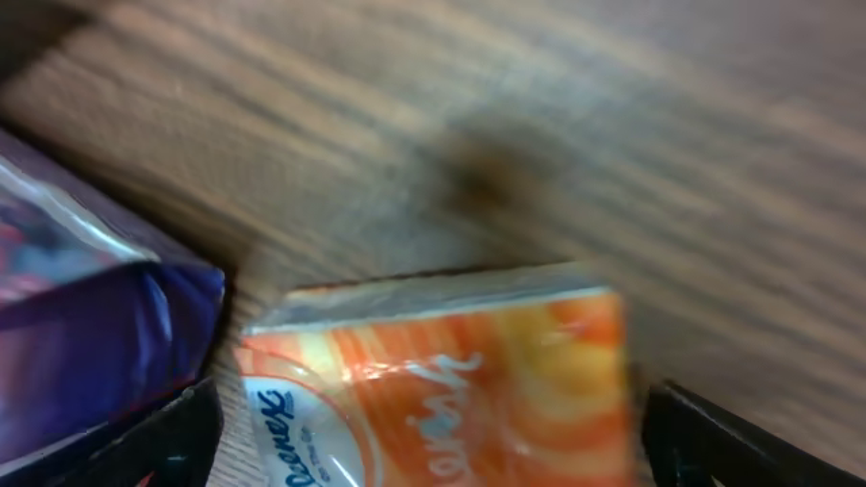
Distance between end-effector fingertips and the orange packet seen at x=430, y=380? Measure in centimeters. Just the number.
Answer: 1.5
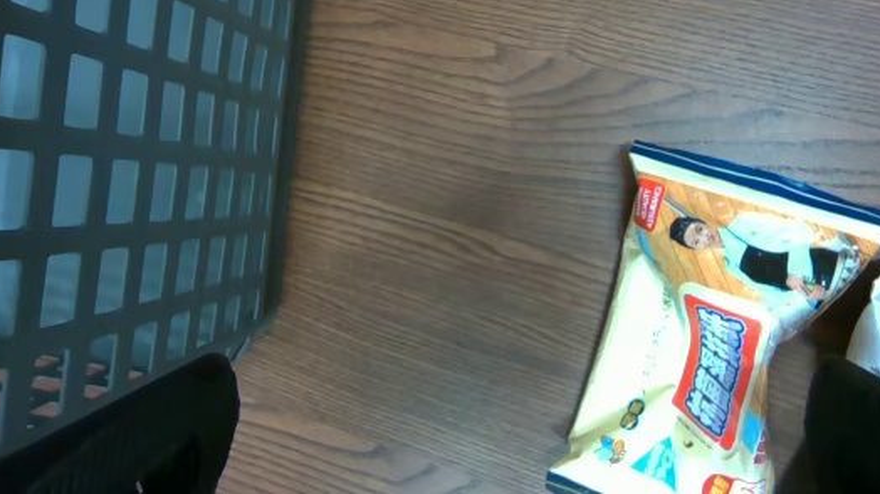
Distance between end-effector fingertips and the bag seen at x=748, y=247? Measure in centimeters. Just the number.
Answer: 22.9
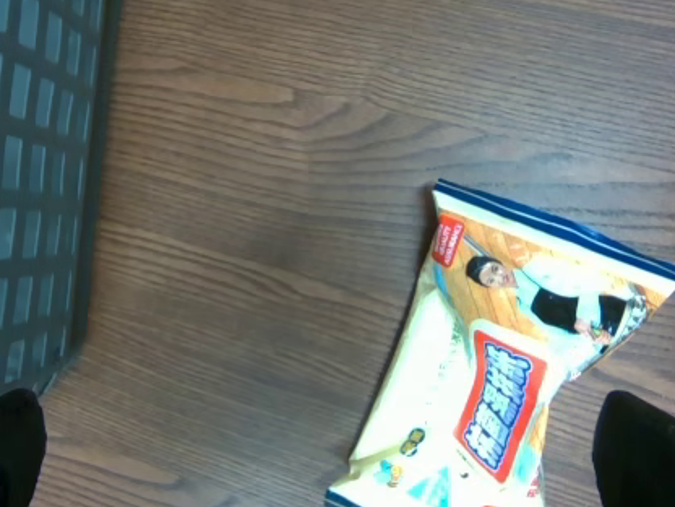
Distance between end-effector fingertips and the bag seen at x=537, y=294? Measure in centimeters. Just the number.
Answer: 23.5
